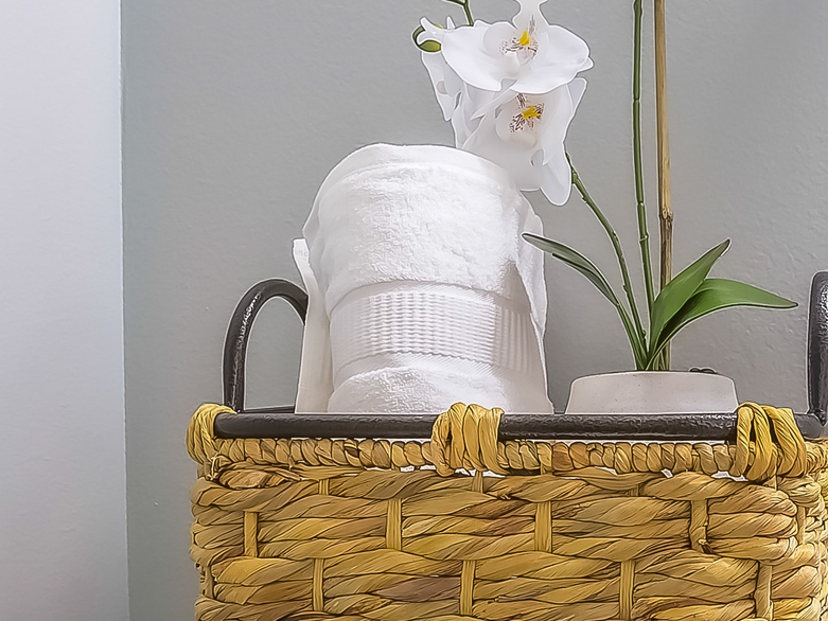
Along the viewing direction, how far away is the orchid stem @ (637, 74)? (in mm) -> Estimated at 1135 mm.
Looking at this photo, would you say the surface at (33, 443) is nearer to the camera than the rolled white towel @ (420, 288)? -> no
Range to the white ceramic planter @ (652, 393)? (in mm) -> Roughly 1014 mm from the viewpoint.
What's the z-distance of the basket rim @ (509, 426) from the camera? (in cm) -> I'd estimate 93.7 cm.
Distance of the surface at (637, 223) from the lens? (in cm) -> It's roughly 121.0 cm from the lens.
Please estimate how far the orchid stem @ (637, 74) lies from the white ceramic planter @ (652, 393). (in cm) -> That's roughly 22.9 cm.
